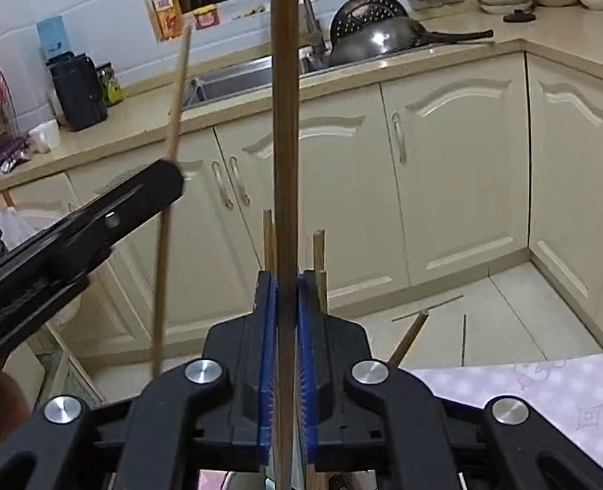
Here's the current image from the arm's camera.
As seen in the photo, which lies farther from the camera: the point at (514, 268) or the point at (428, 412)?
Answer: the point at (514, 268)
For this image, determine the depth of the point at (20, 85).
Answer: 125.9 cm
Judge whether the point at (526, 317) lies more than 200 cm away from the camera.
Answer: no
